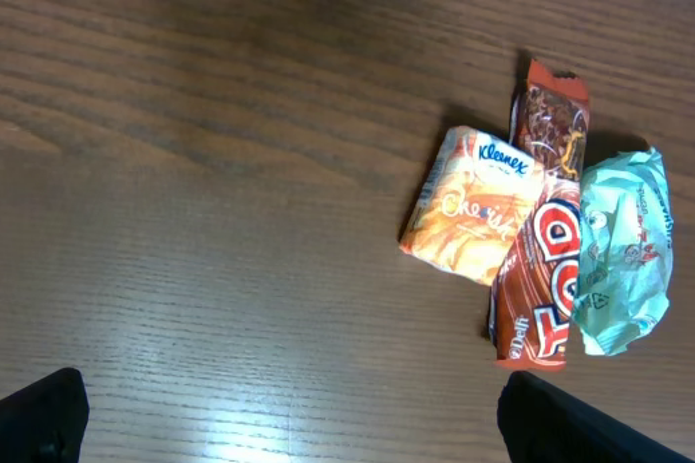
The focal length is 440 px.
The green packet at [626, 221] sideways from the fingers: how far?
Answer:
186 mm right
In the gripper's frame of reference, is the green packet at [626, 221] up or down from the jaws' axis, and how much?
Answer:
23 mm down
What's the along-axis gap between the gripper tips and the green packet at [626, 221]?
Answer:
149 mm
